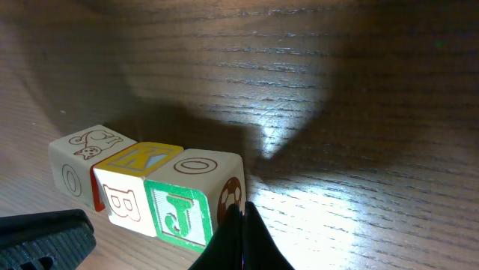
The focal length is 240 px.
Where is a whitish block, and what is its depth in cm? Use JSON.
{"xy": [195, 186], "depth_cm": 8.4}
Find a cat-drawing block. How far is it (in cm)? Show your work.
Position in the image: (78, 150)
Edge pixels: (68, 193), (101, 125)
Span in the image = √((101 - 68)² + (193 - 125)²) = 76 px
Actual span ≈ 3.9 cm
Depth = focal length · actual span / span in the image = 240 · 3.9 / 76 = 12.3 cm
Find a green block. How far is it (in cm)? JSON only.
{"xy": [178, 202], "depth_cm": 8.8}
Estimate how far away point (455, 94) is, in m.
0.07
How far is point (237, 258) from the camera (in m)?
0.06
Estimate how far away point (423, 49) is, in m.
0.07
